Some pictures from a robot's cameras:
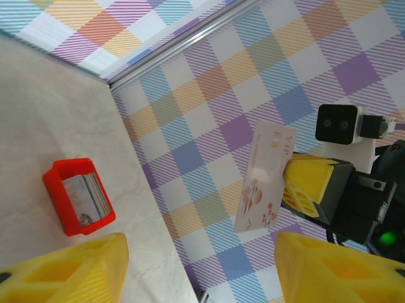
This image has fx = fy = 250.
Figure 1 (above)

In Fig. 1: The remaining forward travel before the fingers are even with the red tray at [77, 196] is 28.3 cm.
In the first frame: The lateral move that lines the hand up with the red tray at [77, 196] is 21.0 cm left.
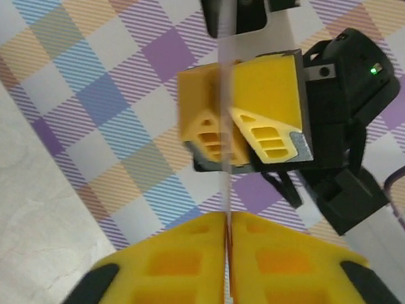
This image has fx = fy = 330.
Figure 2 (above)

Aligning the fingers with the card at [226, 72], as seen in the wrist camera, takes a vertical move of 2.9 cm up.
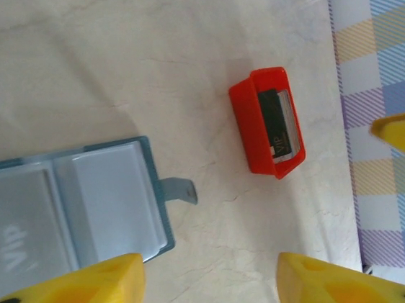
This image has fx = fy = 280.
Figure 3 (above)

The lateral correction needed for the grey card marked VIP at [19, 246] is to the left.
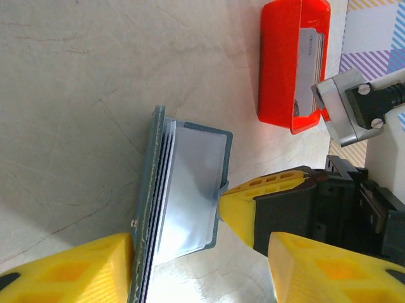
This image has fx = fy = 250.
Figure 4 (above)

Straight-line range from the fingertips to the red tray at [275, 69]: 19.6 cm.
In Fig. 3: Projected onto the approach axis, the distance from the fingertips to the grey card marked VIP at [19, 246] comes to 6.0 cm.
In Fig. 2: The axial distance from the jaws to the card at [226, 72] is 5.0 cm.
